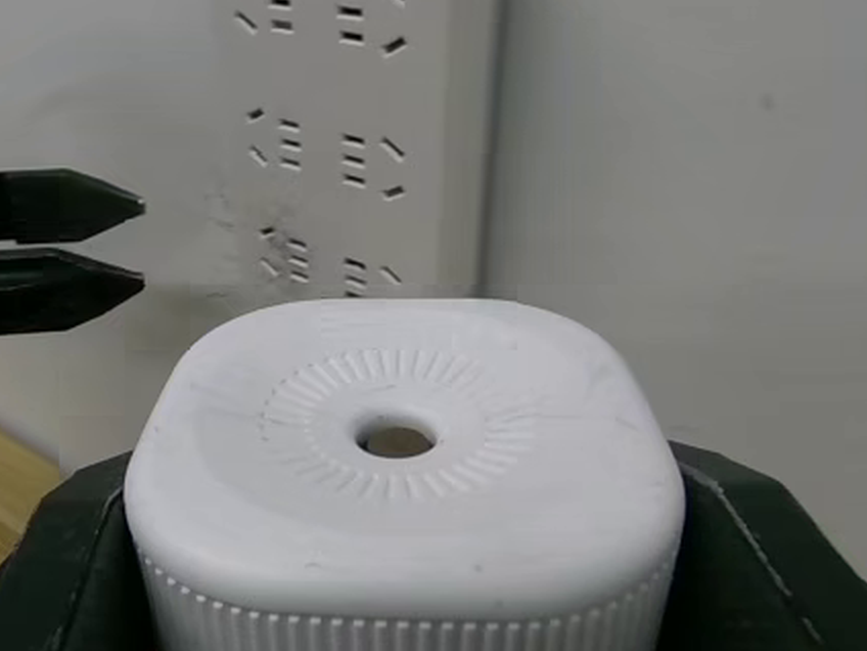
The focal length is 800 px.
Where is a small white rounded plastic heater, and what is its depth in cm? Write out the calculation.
Pixel: (405, 510)
Opposite edges: (148, 582), (667, 582)
Size in the image = 667 - 148 = 519 px
Actual size ~ 4.8 cm
Distance = focal length * actual size / size in the image = 800 * 4.8 / 519 = 7.4 cm
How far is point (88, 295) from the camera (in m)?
0.272
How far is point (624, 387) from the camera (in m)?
0.092
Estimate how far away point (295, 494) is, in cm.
7.6
